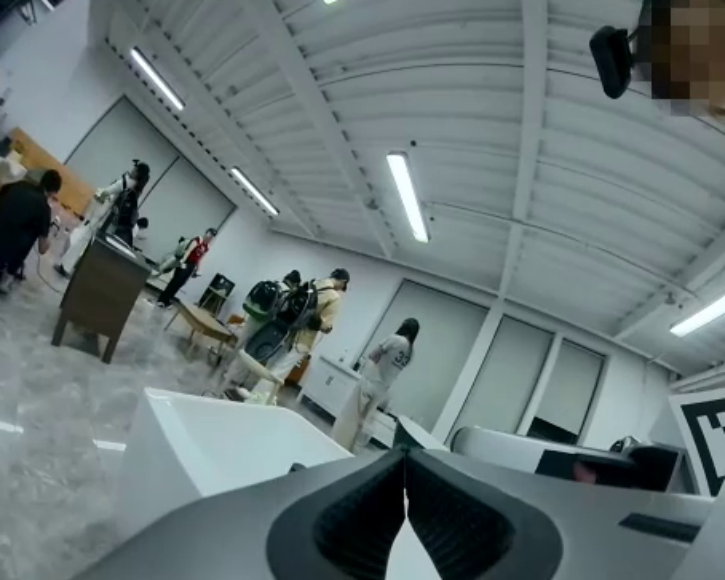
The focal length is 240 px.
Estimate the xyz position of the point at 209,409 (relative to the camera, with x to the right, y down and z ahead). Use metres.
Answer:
(-0.547, 0.392, 0.724)

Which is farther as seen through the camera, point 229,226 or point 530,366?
point 229,226

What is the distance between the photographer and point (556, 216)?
181.2 centimetres

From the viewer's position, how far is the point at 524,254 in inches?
96.86

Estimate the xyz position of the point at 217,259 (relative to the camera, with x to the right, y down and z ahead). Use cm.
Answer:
(-306.8, -70.6, 493.3)

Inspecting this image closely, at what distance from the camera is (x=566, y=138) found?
1247 mm

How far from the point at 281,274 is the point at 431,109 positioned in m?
4.306

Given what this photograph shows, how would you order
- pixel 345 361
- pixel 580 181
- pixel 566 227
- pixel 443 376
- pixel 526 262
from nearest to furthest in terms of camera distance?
pixel 580 181 < pixel 566 227 < pixel 526 262 < pixel 443 376 < pixel 345 361

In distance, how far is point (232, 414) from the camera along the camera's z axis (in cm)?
78.3

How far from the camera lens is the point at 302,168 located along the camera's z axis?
11.822 feet

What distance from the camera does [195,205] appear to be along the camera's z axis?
4.589 meters

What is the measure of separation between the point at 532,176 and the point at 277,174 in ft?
12.820

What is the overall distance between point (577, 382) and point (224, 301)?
6.512 metres

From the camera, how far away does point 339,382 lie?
3.100m

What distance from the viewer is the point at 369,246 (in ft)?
14.683

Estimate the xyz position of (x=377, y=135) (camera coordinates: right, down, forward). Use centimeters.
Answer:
(11.1, -158.4, 231.1)

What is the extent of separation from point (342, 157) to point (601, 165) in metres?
2.453

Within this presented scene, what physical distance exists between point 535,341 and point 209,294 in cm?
595.8

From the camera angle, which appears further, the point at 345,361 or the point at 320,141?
the point at 345,361

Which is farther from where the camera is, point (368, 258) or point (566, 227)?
point (368, 258)

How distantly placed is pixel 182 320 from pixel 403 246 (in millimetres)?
4026

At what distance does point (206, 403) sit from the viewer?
2.470ft

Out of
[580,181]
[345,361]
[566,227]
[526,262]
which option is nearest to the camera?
[580,181]
